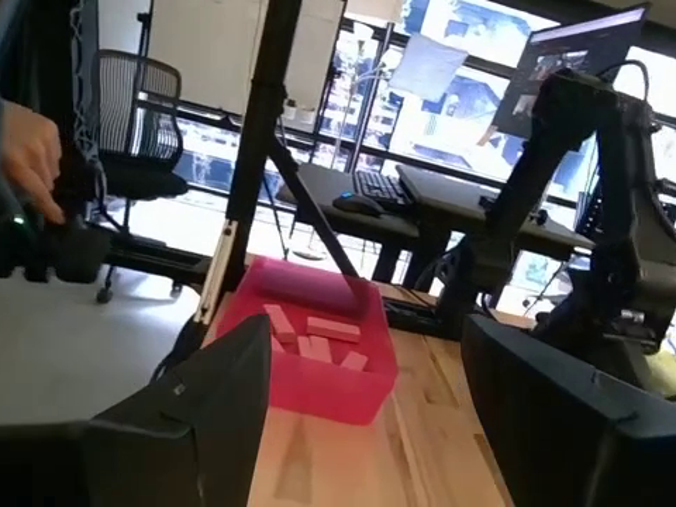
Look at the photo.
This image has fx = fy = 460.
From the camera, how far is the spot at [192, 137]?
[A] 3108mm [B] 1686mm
A
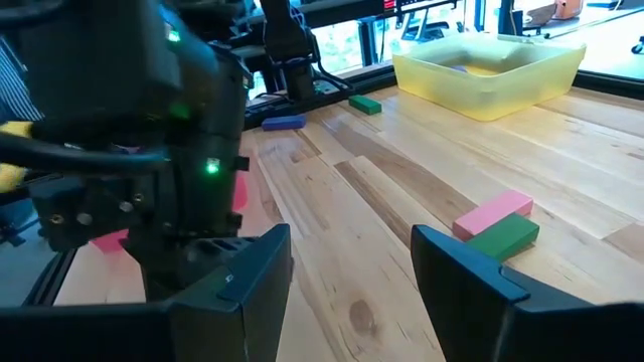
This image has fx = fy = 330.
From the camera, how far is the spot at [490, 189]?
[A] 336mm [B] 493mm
A
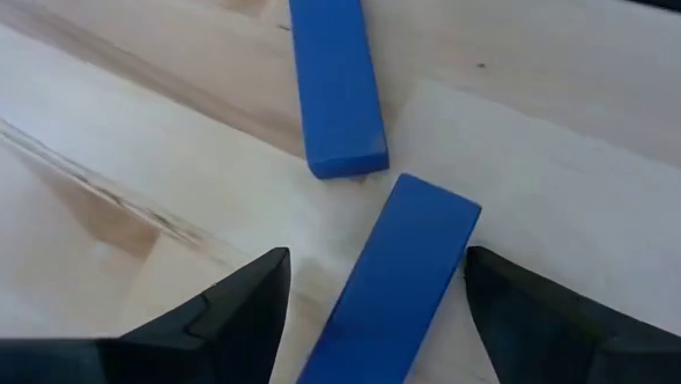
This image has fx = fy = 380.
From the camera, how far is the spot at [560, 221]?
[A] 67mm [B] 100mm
B
